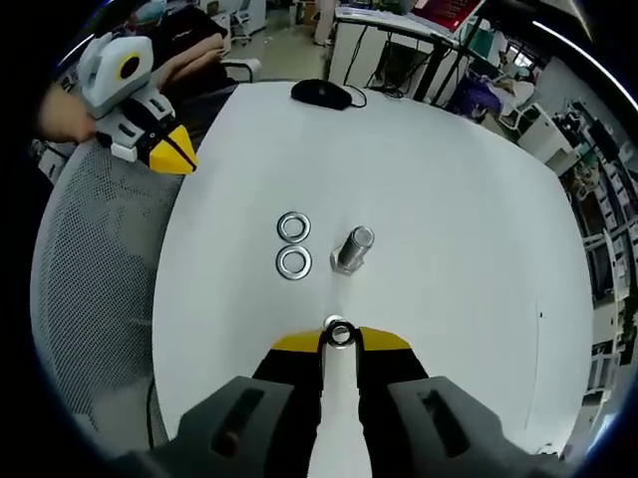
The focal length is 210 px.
The point at (359, 180) lies at roughly 0.26 m from the camera.
Comparing how far the point at (385, 175) and the point at (225, 269) are from the camera, the nearer is the point at (225, 269).
The z-distance from the camera to the point at (178, 266) is 0.19 m.
Of the point at (417, 212) and the point at (361, 138), the one with the larger depth is the point at (361, 138).
The estimated depth of the point at (203, 157) from the camera is 0.25 m.
From the point at (178, 266) to the point at (359, 180) it is 0.24 m.
